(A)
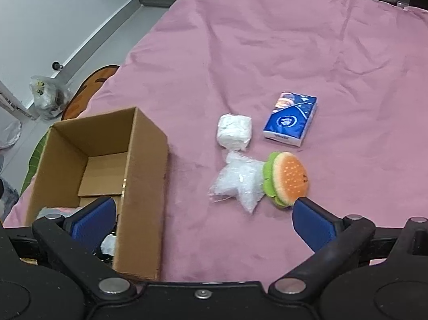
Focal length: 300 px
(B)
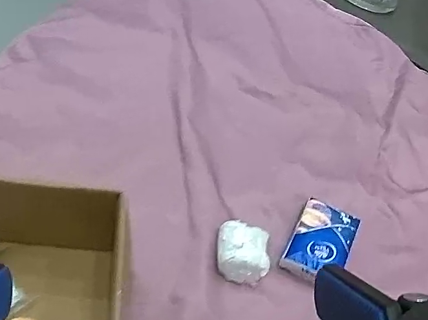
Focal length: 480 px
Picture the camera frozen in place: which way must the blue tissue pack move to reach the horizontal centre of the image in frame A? Left
